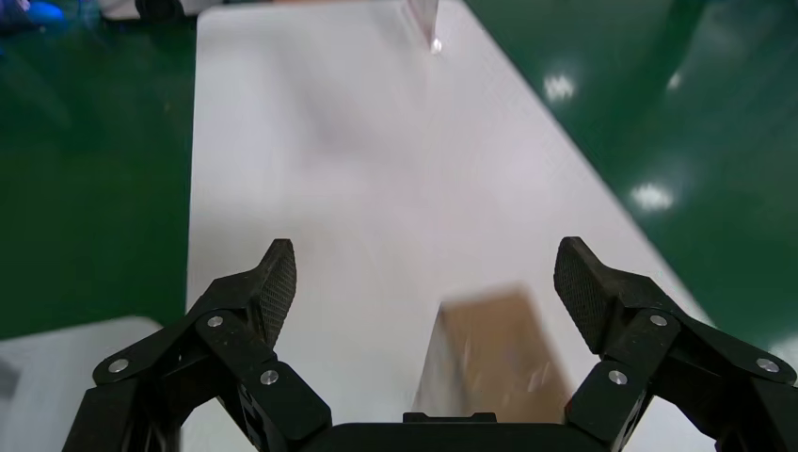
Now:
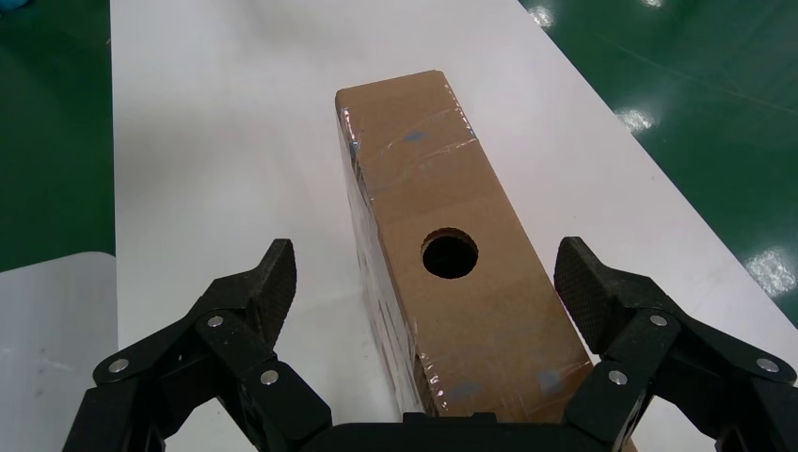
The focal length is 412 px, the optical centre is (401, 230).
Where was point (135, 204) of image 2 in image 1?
hidden
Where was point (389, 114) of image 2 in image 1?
[477, 324]
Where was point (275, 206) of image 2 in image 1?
[330, 320]
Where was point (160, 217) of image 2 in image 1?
hidden
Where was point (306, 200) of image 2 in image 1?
[358, 315]
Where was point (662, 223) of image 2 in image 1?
hidden
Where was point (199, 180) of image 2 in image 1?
hidden
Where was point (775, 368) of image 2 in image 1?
on the gripper
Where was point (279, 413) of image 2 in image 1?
on the gripper
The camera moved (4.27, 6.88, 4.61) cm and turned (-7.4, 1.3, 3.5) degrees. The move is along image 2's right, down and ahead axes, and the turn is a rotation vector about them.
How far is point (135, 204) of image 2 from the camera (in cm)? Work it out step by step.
Match in image 1: hidden, so can't triangulate
Depth by eye: about 42.4 cm
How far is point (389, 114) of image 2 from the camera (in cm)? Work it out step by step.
Match in image 1: (477, 324)
Lens distortion: small
With the camera's turn undone = (477, 324) rotated by (7.4, -1.3, -3.5) degrees = (470, 265)
Disparity in y = 265 - 114 = 151 px
Pixels from centre = 265 - 230 = 35 px
Depth = (focal length * move down - pixels from centre * move ahead) / disparity = (412 * 6.88 - 35 * 4.61) / 151 = (2834.56 - 161.35) / 151 = 2673.21 / 151 = 17.7 cm
